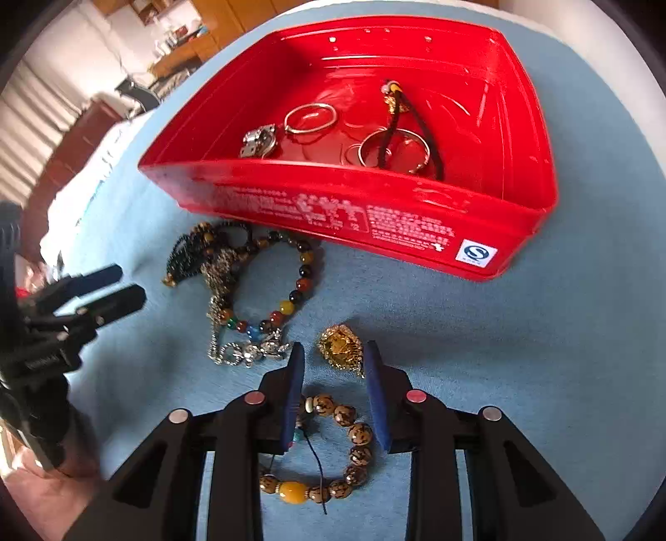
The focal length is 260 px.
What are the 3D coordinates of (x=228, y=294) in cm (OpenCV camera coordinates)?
(-6.4, 0.7, 14.6)

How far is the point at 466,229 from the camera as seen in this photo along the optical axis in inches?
3.13

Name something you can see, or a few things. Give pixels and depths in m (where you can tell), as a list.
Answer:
- multicoloured bracelet (291, 300)
- red tin (416, 217): 0.087 m
- gold pendant (339, 347): 0.119 m

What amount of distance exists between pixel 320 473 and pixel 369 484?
25mm

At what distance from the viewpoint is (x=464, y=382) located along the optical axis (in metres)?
0.102

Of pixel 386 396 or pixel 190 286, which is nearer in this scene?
pixel 386 396

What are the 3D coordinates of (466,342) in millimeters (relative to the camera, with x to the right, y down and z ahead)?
(63, 28, 108)

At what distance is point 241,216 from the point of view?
0.149 meters

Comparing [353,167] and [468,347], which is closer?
[353,167]

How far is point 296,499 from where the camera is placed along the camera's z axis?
0.092 m

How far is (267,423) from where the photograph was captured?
6.4 centimetres

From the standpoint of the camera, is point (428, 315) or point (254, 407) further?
point (428, 315)

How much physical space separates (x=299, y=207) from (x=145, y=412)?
0.184 meters

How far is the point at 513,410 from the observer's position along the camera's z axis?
0.295 feet

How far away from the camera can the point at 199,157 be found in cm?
18.0

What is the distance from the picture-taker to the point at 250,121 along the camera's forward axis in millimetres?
204

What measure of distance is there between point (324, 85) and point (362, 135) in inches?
4.11
